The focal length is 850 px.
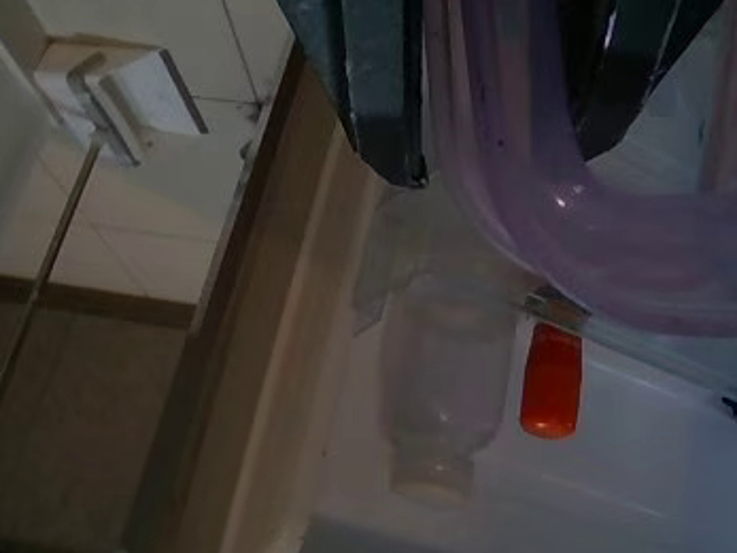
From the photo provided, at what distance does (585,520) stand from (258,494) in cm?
18.2

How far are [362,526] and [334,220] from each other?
0.138m

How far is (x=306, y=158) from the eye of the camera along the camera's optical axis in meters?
0.410

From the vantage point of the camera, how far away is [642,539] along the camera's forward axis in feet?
1.458

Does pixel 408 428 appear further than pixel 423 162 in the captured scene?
Yes

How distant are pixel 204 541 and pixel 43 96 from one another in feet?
3.508

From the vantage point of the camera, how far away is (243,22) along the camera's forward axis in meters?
1.133

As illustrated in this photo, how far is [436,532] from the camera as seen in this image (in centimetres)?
38.9

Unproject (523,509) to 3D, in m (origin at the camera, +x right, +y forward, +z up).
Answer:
(0.077, 0.416, -0.115)

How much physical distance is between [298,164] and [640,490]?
9.92 inches

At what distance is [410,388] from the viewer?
375 millimetres

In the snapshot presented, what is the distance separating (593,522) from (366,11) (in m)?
0.408

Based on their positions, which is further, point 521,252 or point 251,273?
point 251,273

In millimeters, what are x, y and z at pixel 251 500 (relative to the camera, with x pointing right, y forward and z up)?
(-46, 345, -90)

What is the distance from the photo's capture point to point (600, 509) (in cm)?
43.8

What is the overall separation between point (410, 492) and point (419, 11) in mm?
314

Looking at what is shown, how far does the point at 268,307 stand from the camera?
37.9 cm

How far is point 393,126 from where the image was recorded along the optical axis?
8.0cm

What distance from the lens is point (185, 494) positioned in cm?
34.1

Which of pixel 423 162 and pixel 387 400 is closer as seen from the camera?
pixel 423 162

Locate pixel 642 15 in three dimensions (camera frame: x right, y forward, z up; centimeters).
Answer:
(2.4, 7.1, 2.2)
